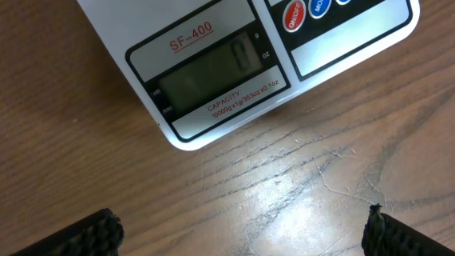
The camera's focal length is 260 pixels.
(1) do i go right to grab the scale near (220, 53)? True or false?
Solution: false
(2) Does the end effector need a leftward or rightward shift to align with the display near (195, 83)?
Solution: left
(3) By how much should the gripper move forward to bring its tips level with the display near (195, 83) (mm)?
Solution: 63 mm
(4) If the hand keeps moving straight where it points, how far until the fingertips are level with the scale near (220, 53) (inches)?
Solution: 2.6 in
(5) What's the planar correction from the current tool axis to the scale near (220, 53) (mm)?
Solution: 11 mm left, 52 mm up
